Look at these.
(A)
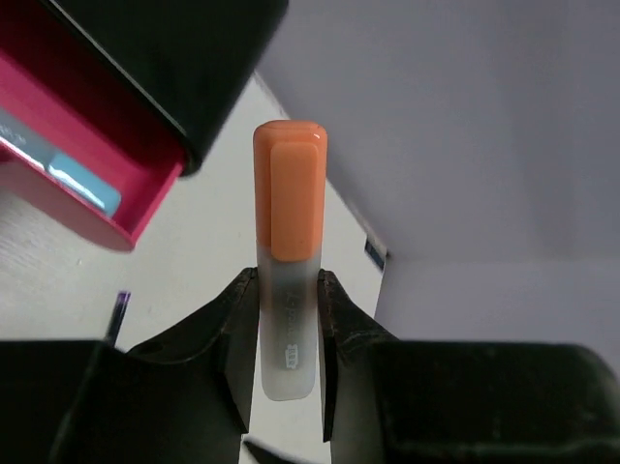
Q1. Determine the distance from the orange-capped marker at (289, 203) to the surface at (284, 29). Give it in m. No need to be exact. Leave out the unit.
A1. 0.47

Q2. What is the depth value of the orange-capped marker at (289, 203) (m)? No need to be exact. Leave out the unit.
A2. 0.12

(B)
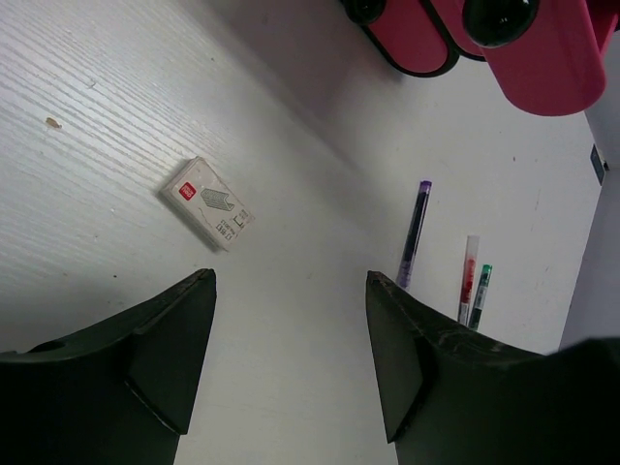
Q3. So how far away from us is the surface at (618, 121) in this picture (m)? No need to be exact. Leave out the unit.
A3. 0.70

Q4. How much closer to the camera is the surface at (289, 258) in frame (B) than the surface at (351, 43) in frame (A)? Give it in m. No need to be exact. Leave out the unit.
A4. 0.20

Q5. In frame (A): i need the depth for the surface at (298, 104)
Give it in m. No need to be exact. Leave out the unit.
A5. 0.62

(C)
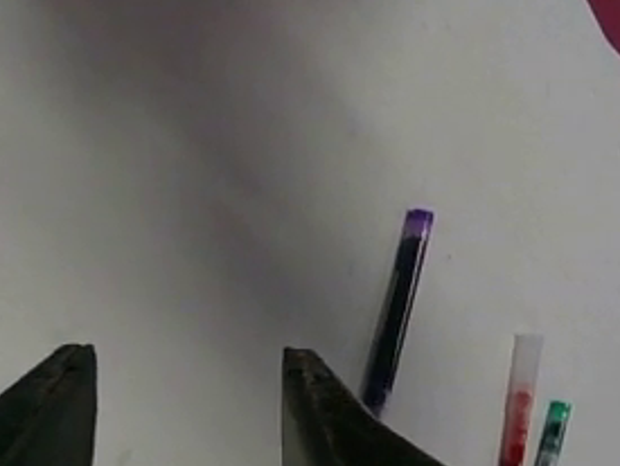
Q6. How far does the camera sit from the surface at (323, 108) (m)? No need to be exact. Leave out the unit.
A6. 0.33

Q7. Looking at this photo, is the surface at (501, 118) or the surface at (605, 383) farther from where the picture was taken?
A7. surface at (605, 383)

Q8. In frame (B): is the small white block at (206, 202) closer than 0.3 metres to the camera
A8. yes

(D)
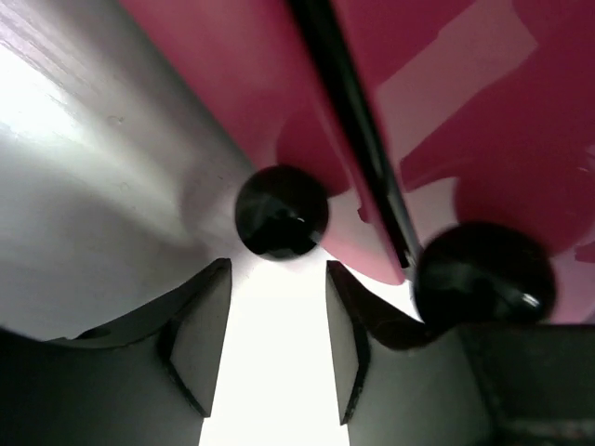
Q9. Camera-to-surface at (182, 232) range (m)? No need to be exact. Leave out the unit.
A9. 0.13

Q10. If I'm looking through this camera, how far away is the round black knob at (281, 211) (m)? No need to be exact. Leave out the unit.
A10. 0.10

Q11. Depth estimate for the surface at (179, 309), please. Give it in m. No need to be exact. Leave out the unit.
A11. 0.09

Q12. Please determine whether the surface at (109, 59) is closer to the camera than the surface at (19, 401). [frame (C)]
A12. no

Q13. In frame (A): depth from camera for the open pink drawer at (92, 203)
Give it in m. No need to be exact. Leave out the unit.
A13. 0.21

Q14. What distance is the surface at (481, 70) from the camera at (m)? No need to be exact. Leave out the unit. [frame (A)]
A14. 0.48

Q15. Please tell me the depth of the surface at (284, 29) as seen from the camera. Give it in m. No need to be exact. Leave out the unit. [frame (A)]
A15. 0.51

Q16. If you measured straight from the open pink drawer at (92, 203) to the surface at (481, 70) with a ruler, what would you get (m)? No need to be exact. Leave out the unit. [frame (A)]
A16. 0.47

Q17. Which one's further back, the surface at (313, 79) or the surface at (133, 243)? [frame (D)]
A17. surface at (133, 243)

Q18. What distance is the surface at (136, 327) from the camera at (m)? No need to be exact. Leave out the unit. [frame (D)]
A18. 0.08

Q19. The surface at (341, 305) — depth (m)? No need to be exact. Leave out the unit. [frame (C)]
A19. 0.35

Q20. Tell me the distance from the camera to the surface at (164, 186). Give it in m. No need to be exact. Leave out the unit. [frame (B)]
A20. 0.23

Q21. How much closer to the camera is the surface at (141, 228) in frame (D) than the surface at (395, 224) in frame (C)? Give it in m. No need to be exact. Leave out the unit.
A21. 0.25

